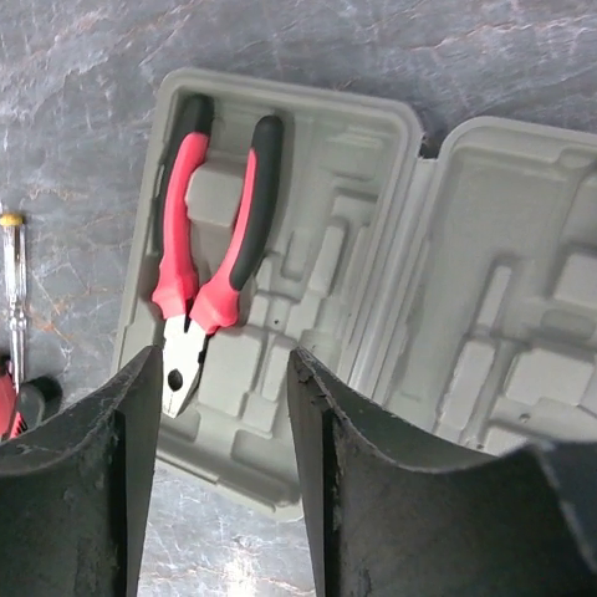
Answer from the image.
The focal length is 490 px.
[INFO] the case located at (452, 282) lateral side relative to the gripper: Right.
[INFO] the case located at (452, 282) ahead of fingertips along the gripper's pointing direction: 6.3 centimeters.
